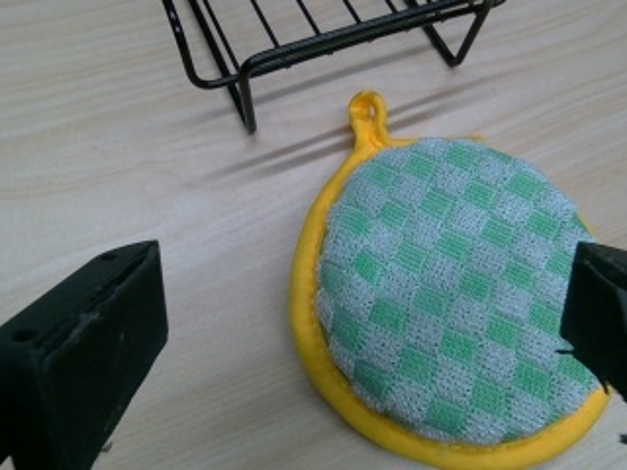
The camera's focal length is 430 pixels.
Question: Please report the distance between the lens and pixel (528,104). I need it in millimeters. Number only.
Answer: 205

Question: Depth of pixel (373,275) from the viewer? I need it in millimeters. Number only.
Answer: 138

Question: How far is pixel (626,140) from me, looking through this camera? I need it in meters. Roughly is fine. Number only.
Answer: 0.20

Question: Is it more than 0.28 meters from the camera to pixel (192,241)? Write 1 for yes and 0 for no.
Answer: 0

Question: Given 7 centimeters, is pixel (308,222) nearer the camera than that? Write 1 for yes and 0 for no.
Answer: 0

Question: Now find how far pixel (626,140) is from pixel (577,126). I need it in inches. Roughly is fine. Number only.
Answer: 1

